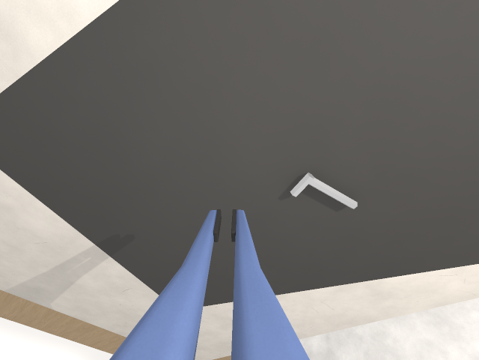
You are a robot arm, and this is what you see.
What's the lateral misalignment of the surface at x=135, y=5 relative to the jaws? About 0.059 metres left.
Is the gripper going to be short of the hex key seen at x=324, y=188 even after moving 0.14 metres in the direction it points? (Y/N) N
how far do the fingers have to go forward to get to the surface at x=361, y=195 The surface at x=361, y=195 is 0.064 metres ahead.
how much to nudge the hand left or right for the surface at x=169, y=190 Close to 0.067 metres left.
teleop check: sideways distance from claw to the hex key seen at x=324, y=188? Something like 0.089 metres right.
